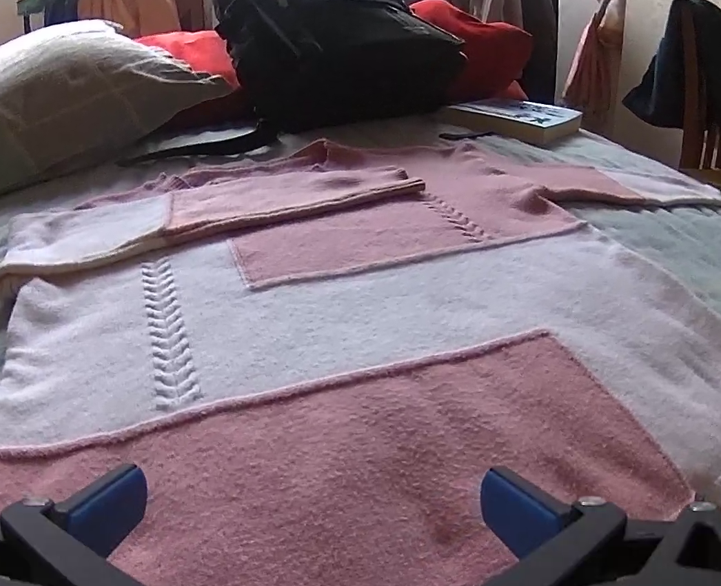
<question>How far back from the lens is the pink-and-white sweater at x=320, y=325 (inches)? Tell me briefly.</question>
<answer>From where the picture was taken, the pink-and-white sweater at x=320, y=325 is about 10.8 inches away.</answer>
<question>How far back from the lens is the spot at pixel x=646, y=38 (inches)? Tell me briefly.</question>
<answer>From where the picture was taken, the spot at pixel x=646, y=38 is about 63.1 inches away.</answer>
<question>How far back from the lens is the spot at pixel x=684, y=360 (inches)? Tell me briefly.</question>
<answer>From where the picture was taken, the spot at pixel x=684, y=360 is about 10.3 inches away.</answer>
